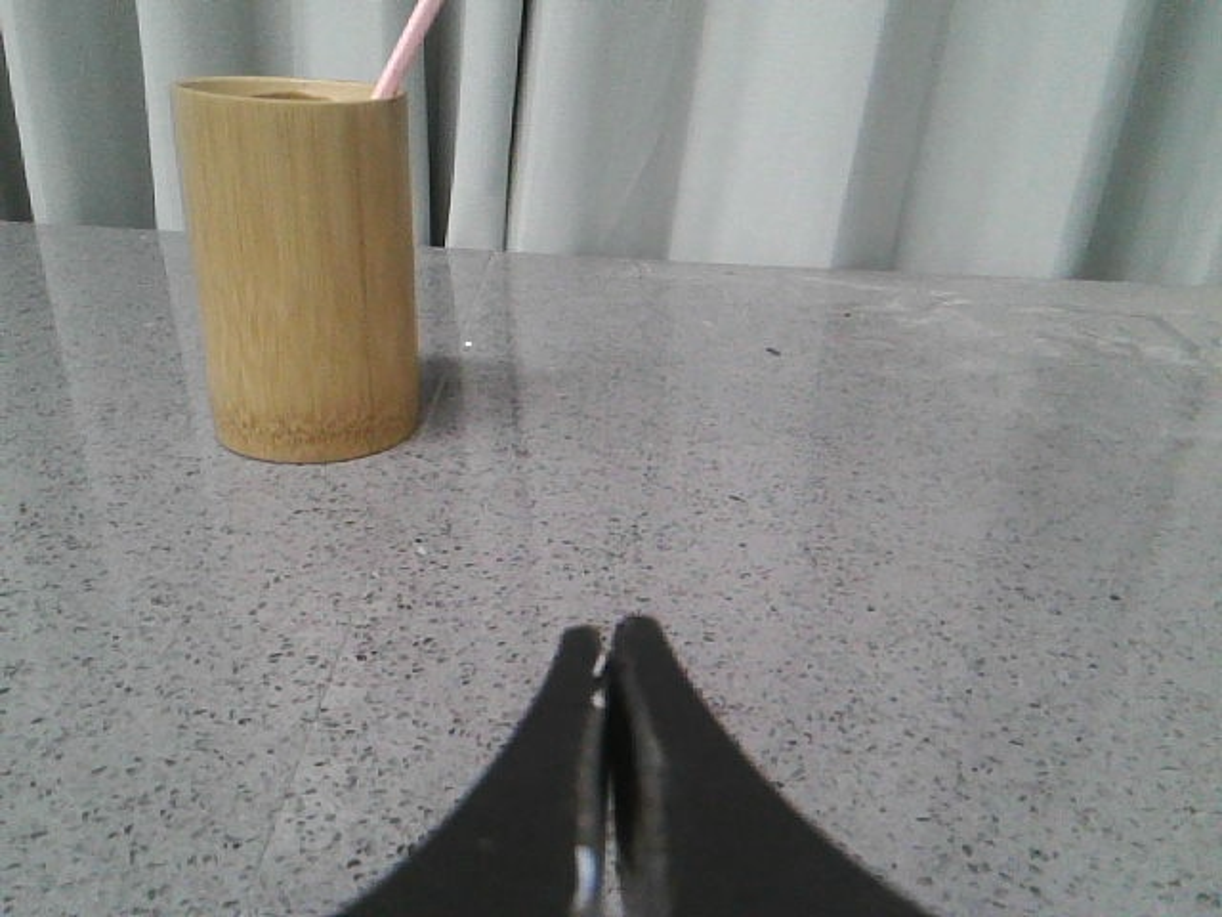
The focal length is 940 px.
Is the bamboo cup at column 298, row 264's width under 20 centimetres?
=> Yes
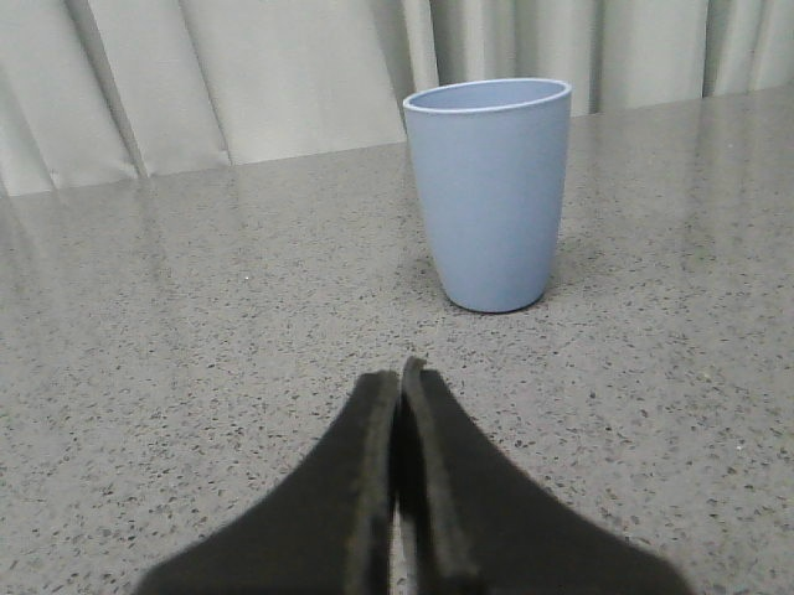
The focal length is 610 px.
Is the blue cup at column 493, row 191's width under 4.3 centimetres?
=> No
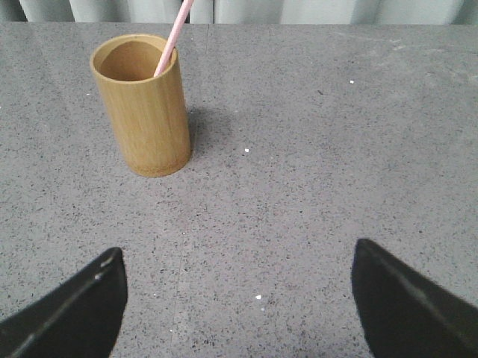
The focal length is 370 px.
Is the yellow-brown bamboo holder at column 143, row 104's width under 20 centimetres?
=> Yes
